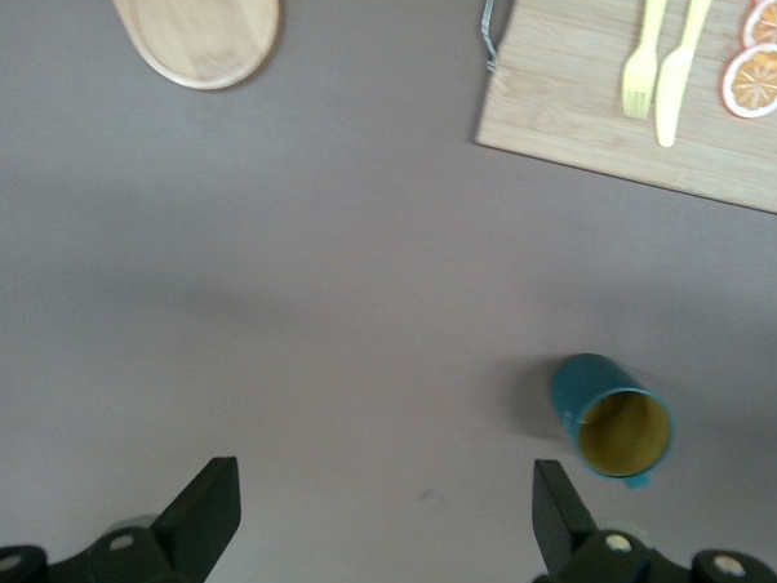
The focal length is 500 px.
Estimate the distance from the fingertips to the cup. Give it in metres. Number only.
0.353
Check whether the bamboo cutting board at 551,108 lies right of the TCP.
yes
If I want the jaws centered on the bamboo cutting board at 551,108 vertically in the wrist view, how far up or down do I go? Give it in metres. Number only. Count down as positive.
-0.203
